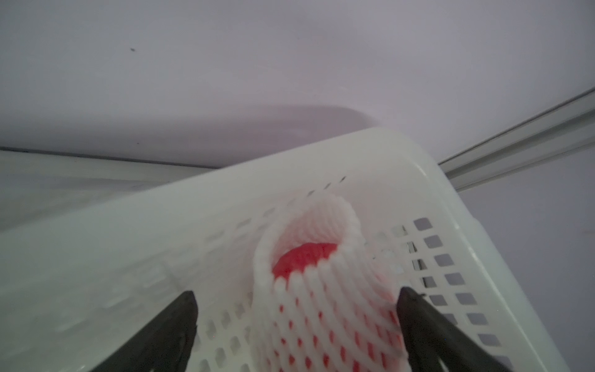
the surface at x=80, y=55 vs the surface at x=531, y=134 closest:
The surface at x=80, y=55.
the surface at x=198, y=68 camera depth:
104 mm.
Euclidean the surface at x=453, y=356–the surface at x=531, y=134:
220 mm.
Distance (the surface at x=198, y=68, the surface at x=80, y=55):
48 mm.
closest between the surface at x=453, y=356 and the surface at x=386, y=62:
The surface at x=453, y=356.
